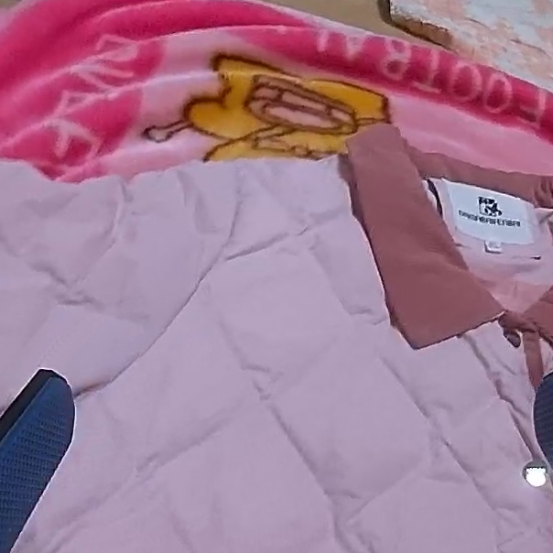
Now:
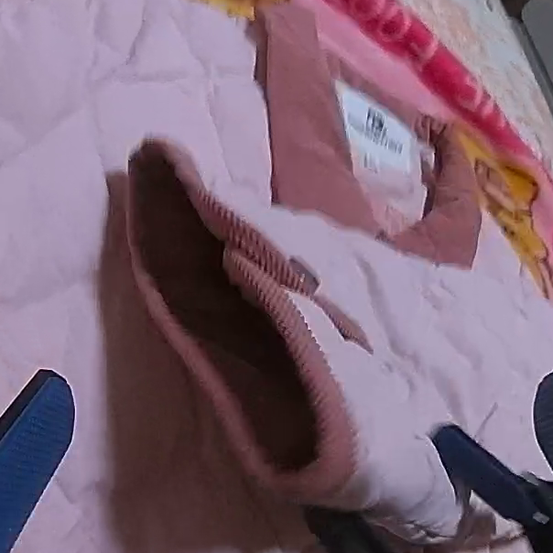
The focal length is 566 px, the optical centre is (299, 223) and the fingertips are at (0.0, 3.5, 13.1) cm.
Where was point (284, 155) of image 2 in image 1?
[392, 275]
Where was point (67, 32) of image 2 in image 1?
[172, 233]
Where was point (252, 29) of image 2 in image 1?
[343, 165]
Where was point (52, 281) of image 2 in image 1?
[193, 432]
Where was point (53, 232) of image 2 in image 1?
[188, 394]
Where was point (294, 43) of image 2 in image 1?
[380, 166]
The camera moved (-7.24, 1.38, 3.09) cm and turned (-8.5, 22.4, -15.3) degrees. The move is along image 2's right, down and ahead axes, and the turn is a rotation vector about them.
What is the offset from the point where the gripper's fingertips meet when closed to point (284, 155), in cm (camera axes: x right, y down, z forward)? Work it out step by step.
In image 1: (392, 275)
Lens distortion: small
Without the rotation = (392, 275) rotated by (8.5, -22.4, 15.3) degrees = (164, 184)
Parallax in x = 164 - 284 = -120 px
Pixels from centre = 164 - 299 = -135 px
Depth = (focal length * move right - pixels from centre * move ahead) / parallax = (566 * (-7.24) - (-135) * 3.09) / (-120) = (-4097.84 - (-417.15)) / (-120) = -3680.69 / (-120) = 30.7 cm
Right of the camera = (x - centre x) * depth / focal length = (284 - 299) * 30.7 / 566 = -0.8 cm
Down from the camera = (y - centre y) * depth / focal length = (155 - 223) * 30.7 / 566 = -3.7 cm
From the fingertips = (right, down, depth) - fingertips = (-0.8, -3.7, 30.7) - (0.0, 3.5, 13.1) = (-0.8, -7.2, 17.6) cm
Between the fingers? no
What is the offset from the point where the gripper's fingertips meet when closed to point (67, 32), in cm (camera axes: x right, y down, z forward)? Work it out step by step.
In image 1: (172, 233)
Lens distortion: too large to triangulate
Depth by eye: about 22.8 cm
Right of the camera: about -10.4 cm
Down from the camera: about -8.6 cm
From the fingertips = (right, down, depth) - fingertips = (-10.4, -8.6, 22.8) - (0.0, 3.5, 13.1) = (-10.4, -12.1, 9.7) cm
Between the fingers? no
